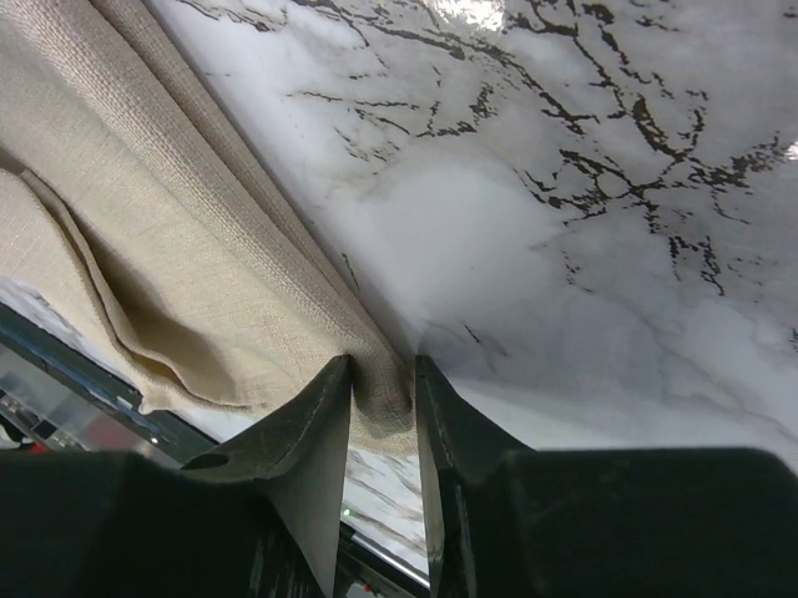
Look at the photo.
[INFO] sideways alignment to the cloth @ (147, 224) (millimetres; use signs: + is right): -80
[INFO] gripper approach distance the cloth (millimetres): 46
